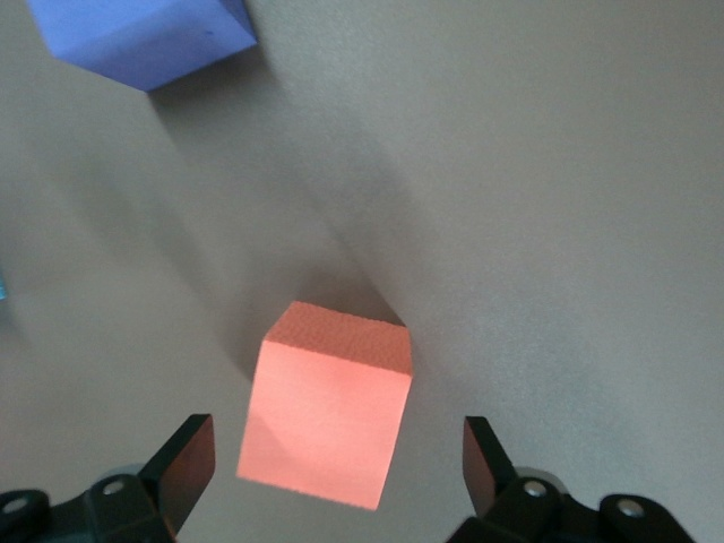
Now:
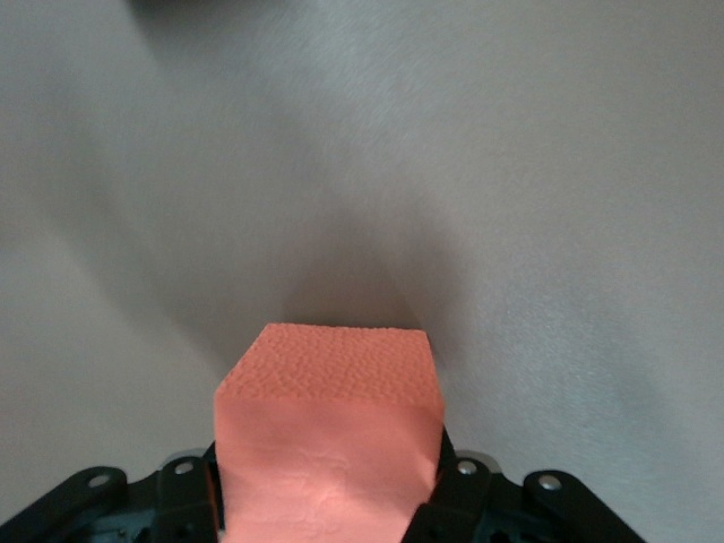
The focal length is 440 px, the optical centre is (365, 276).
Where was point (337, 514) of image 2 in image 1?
[321, 462]
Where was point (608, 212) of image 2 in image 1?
[509, 243]
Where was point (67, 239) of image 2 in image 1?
[105, 276]
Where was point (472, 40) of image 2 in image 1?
[405, 125]
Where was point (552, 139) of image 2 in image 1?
[466, 193]
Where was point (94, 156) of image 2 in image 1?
[126, 213]
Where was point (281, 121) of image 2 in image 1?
[269, 184]
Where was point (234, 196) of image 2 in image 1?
[235, 240]
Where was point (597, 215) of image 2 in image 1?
[502, 245]
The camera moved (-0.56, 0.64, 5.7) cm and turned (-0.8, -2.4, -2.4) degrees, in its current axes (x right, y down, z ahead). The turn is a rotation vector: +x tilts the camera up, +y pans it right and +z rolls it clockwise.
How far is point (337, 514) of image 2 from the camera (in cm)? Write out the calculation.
In image 1: (321, 462)
Lens distortion: small
With the camera's turn undone = (321, 462) rotated by (0.8, 2.4, 2.4) degrees = (332, 453)
Shift in y = 453 - 514 = -61 px
Pixels from centre = 453 - 276 = 177 px
Depth = (focal length * move down - pixels from centre * move ahead) / shift = (440 * 0.64 - 177 * 5.7) / (-61) = (281.6 - 1008.9) / (-61) = -727.3 / (-61) = 11.9 cm
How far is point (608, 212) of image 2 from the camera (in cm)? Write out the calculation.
In image 1: (509, 243)
Lens distortion: small
With the camera's turn undone = (509, 243) rotated by (0.8, 2.4, 2.4) degrees = (531, 243)
Shift in x = 531 - 608 = -77 px
Pixels from centre = 531 - 365 = 166 px
Depth = (focal length * move right - pixels from centre * move ahead) / shift = (440 * (-0.56) - 166 * 5.7) / (-77) = (-246.4 - 946.2) / (-77) = -1192.6 / (-77) = 15.5 cm
